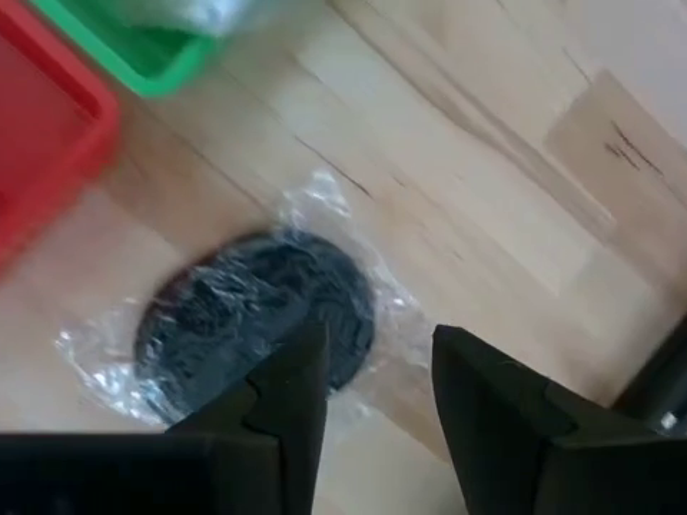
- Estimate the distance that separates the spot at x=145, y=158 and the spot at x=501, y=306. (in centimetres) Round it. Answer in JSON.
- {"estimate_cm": 16}
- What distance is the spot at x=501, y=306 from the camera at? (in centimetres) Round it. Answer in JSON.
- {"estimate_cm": 20}
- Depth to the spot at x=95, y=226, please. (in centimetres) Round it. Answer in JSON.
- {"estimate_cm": 18}
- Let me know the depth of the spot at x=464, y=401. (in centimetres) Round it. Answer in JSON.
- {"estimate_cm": 8}
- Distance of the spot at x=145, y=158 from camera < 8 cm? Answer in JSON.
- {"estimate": false}
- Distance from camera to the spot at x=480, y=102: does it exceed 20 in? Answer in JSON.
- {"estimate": false}
